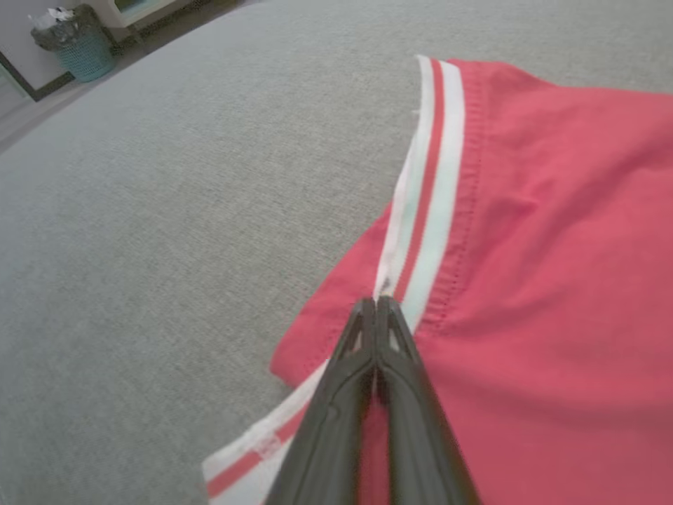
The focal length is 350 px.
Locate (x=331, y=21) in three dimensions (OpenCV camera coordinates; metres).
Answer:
(-0.004, -0.200, 0.314)

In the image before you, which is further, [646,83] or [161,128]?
[161,128]

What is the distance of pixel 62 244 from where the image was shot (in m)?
0.212

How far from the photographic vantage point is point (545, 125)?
0.361 ft

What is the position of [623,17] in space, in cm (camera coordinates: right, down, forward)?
(16.7, -13.9, 19.0)

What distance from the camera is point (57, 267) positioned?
20.1cm

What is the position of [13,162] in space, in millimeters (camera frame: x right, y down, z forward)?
(-283, -79, 327)

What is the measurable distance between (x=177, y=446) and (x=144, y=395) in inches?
1.05

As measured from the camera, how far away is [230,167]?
196 mm

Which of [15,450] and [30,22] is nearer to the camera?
[15,450]

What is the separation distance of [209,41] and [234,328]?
35.9cm

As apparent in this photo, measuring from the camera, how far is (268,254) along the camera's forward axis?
148mm

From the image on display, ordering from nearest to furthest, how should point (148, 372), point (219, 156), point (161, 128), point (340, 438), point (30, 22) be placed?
point (340, 438) < point (148, 372) < point (219, 156) < point (161, 128) < point (30, 22)

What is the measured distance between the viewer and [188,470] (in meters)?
0.110

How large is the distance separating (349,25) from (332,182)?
0.199 meters

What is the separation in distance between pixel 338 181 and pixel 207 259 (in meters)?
0.067

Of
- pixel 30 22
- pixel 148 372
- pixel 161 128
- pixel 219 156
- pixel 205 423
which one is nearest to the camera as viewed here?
pixel 205 423

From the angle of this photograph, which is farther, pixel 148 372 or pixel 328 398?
pixel 148 372

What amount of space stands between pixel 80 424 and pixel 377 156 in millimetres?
167

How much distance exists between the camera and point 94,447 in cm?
13.1

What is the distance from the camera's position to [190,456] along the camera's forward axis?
112 millimetres

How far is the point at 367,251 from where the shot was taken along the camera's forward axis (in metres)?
0.117

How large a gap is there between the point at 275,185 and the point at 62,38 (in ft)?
6.173
